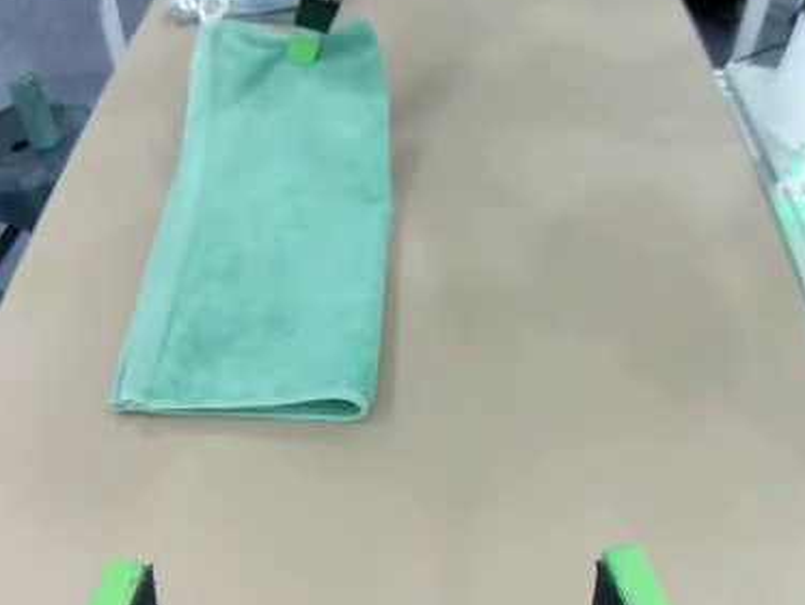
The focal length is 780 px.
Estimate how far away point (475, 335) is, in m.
0.515
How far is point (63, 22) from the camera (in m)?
2.457
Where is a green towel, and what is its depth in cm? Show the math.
Position in the image: (268, 217)
Opposite edges: (163, 212), (389, 226)
Size in pixels = √((389 − 163)² + (226 − 212)²) = 226 px
Actual size ≈ 17.6 cm
Depth = focal length × actual size ÷ size in pixels = 780 × 17.6 ÷ 226 = 60.7 cm
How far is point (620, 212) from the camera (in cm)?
58.3
